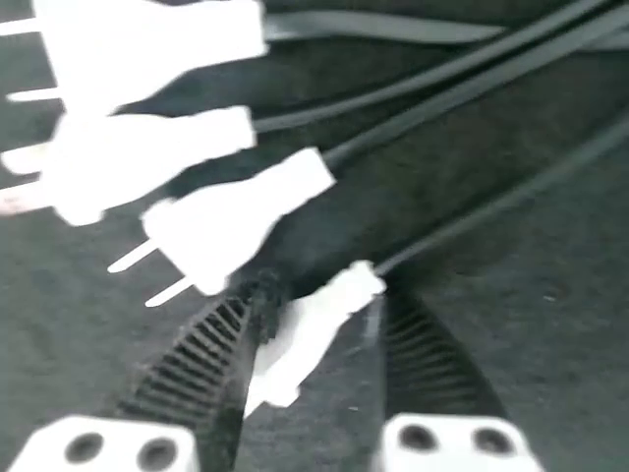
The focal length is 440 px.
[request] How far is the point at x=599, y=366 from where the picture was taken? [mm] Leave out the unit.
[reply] 128
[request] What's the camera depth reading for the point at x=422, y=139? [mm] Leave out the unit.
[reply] 97
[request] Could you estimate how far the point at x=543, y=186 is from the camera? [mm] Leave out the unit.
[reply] 101
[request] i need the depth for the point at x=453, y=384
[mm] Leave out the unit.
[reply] 89
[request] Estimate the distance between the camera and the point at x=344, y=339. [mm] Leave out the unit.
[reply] 124
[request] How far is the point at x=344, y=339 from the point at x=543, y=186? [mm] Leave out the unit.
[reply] 64
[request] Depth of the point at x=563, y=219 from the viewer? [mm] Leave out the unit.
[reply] 105
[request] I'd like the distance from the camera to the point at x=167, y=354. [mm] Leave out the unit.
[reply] 96
